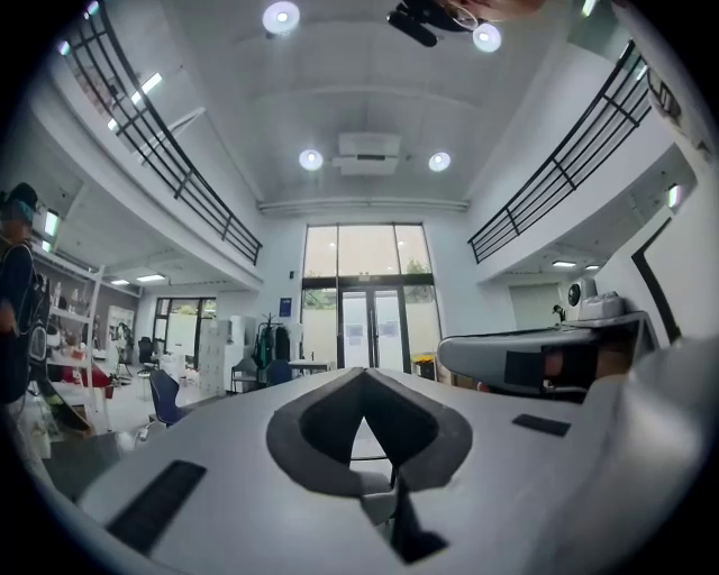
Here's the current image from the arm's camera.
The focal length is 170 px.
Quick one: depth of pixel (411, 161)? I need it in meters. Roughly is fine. Pixel (411, 161) sits about 3.81 meters away.
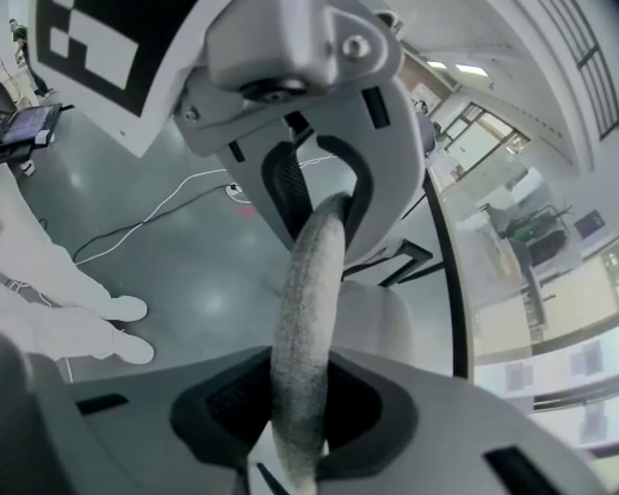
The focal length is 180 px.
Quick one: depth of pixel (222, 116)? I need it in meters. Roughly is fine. Pixel (222, 116) sits about 0.07 meters away.
